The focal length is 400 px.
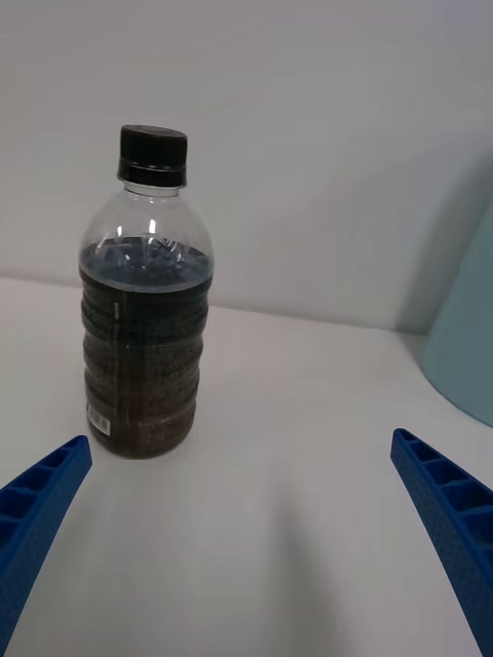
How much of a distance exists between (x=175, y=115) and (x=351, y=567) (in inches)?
13.62

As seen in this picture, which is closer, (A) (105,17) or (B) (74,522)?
(B) (74,522)

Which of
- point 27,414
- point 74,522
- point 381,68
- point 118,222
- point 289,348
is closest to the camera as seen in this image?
point 118,222

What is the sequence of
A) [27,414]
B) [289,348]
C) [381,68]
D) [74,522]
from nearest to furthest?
[74,522] → [27,414] → [381,68] → [289,348]

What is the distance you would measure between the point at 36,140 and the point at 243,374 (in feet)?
0.876

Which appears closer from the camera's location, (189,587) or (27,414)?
(189,587)

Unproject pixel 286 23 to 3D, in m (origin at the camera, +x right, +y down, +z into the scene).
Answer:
(0.031, -0.230, 0.298)

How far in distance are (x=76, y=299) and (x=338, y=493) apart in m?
0.303

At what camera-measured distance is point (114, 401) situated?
21.2 centimetres

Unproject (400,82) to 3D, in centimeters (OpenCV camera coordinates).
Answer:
(12.4, -19.9, 32.0)

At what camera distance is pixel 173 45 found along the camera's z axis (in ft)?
1.002

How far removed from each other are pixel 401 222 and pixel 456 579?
344mm

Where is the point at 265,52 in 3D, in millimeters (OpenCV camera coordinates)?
(16, -215, 309)

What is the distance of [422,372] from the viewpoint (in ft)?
1.295

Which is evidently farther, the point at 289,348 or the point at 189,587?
the point at 289,348

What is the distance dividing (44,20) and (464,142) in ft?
1.139

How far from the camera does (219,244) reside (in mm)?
396

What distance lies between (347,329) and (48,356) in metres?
0.295

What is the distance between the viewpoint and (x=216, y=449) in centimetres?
26.6

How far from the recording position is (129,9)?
292 mm

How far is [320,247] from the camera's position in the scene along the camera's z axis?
0.399 meters

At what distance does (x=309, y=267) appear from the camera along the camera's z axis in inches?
16.14

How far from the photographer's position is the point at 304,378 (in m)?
0.354
